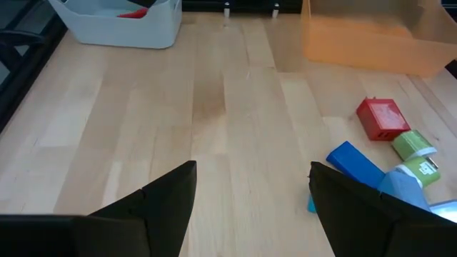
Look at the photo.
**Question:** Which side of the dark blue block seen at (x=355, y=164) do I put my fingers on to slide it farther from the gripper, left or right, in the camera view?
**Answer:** Left.

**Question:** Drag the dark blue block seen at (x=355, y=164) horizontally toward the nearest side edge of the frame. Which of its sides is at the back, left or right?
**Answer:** Left.

